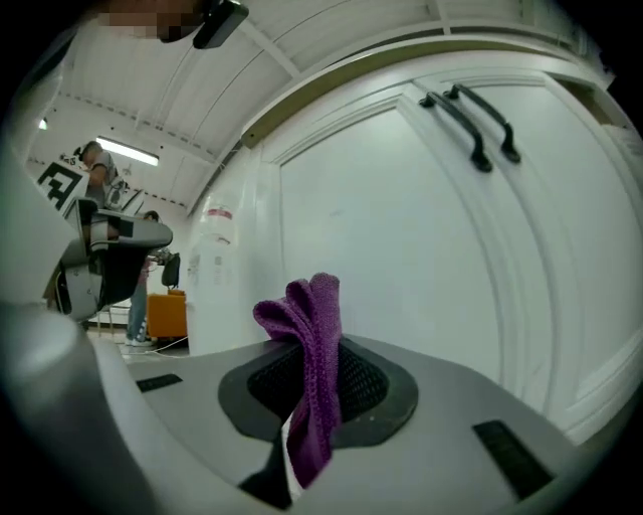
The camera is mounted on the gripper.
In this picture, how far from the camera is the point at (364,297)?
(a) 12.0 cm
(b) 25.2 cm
(a) 12.0 cm
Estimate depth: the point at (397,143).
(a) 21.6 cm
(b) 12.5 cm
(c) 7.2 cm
(b) 12.5 cm
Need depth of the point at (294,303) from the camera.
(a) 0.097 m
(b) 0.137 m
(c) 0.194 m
(a) 0.097 m
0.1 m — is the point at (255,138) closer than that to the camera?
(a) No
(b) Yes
(a) No
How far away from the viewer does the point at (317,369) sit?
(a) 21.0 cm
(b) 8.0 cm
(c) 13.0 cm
(b) 8.0 cm
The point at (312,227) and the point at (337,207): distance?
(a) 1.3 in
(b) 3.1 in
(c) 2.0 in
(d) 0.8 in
(a) 1.3 in
